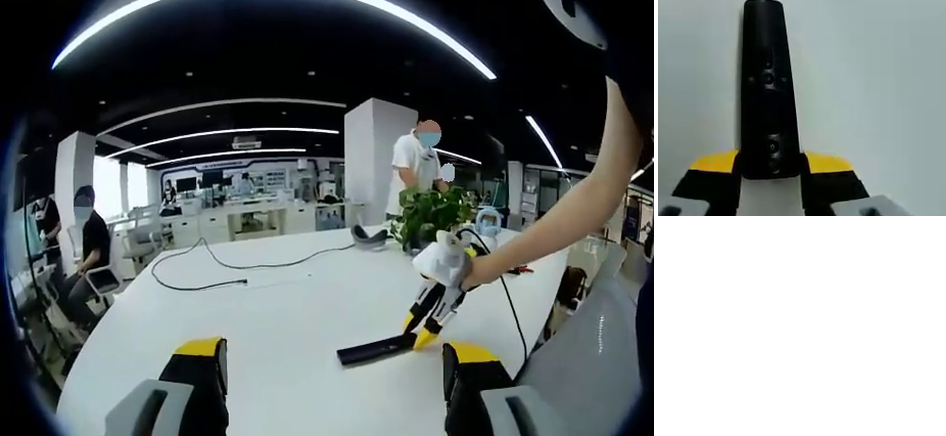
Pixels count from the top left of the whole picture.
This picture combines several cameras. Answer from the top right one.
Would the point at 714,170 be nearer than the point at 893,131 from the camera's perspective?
Yes

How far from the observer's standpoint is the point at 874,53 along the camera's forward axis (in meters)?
0.174

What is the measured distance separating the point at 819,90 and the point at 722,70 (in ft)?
0.259

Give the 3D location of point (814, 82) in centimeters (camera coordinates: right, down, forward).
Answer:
(1.0, -2.0, 15.7)

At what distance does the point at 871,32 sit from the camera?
18.2cm

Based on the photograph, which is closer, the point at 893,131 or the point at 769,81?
the point at 769,81

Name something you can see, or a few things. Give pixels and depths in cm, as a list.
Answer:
- white table [896, 26]: 19.1 cm
- long black remote control [767, 88]: 13.0 cm

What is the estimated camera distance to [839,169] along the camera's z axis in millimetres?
94

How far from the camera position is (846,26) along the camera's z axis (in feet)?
0.590

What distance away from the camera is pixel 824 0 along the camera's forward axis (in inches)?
7.43

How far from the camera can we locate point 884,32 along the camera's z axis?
18.5 centimetres

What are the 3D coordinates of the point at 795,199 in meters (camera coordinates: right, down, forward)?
(-0.002, 0.064, 0.128)

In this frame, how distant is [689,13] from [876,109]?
201mm

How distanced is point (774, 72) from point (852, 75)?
0.221ft

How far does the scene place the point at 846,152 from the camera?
0.143 metres

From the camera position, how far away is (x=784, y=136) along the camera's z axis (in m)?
0.124

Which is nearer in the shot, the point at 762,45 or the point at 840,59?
the point at 762,45

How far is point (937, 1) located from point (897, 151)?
0.817ft
